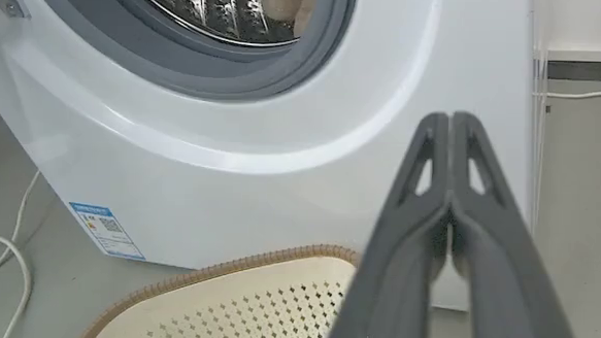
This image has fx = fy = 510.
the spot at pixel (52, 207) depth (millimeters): 1026
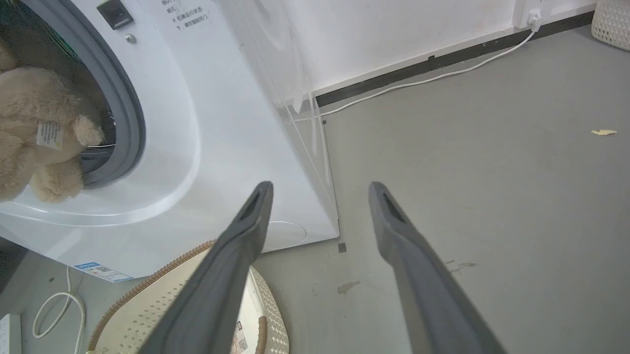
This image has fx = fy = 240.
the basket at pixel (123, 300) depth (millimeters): 408
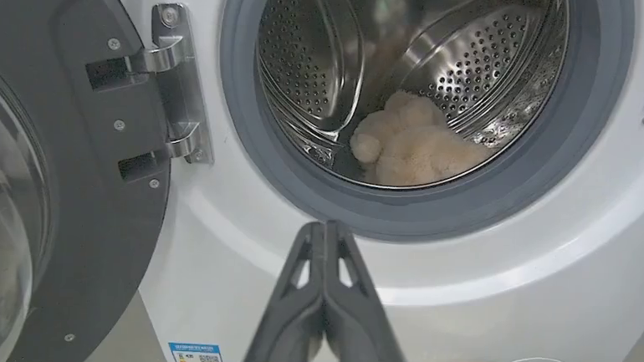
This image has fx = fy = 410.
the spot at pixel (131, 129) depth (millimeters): 317
